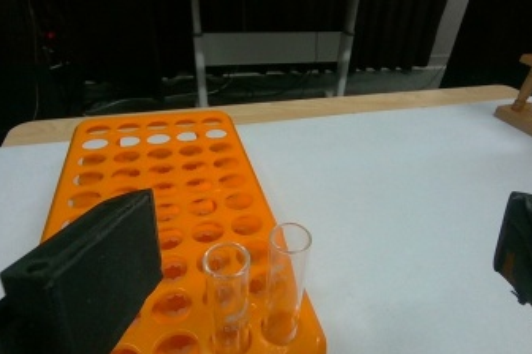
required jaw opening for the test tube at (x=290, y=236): 0.6 in
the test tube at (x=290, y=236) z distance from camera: 5.1 in
